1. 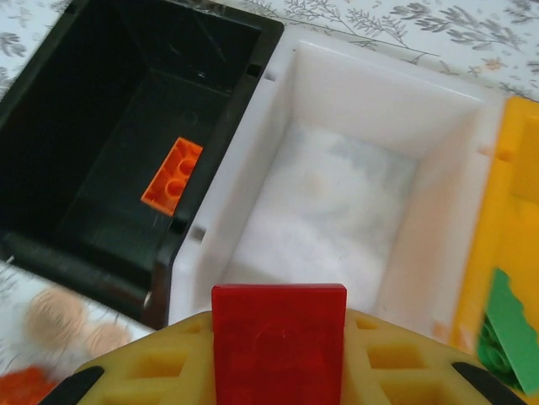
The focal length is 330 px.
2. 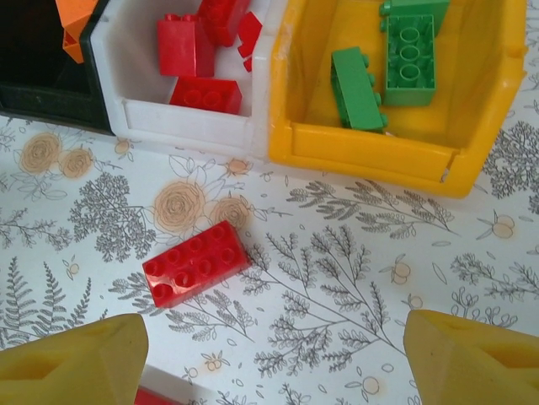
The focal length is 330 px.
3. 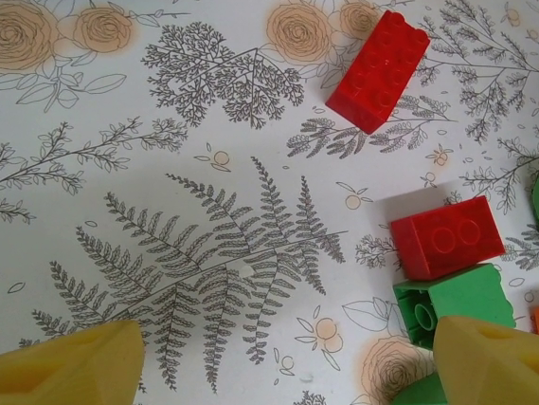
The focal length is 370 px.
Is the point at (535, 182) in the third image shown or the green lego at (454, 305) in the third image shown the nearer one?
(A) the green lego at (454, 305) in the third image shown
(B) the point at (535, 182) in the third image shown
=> (A)
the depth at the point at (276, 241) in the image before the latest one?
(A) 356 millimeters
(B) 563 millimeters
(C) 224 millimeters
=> (C)
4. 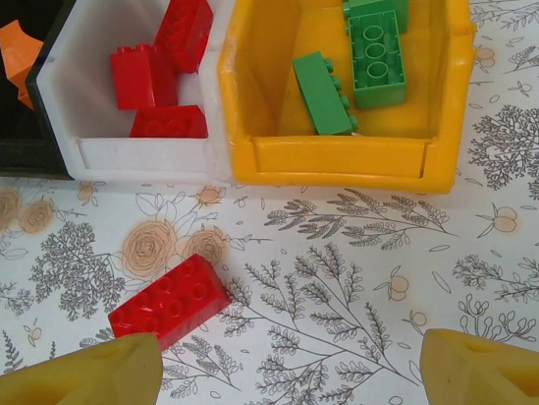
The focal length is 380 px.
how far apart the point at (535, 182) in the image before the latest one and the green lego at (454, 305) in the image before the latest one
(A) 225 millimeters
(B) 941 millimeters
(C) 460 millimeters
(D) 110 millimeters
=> (D)
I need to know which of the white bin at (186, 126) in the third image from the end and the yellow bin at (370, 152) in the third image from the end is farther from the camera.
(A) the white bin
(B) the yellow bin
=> (A)
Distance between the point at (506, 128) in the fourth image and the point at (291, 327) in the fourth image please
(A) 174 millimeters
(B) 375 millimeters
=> (A)
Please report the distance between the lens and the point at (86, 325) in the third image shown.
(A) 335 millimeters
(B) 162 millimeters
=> (B)
